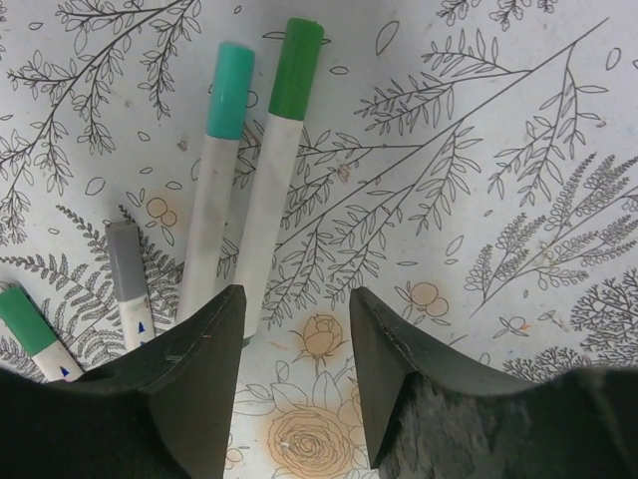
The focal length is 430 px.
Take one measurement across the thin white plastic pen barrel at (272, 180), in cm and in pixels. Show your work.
Physical span: about 1.3 cm
Opposite edges: (254, 176), (288, 184)
Apparent span = sqrt((288 - 254)^2 + (184 - 176)^2) = 35 px
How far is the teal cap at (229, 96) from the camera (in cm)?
13.7
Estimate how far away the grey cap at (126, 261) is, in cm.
17.1
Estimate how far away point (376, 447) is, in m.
0.102
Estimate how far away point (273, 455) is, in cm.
20.1
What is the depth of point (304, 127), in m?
0.153
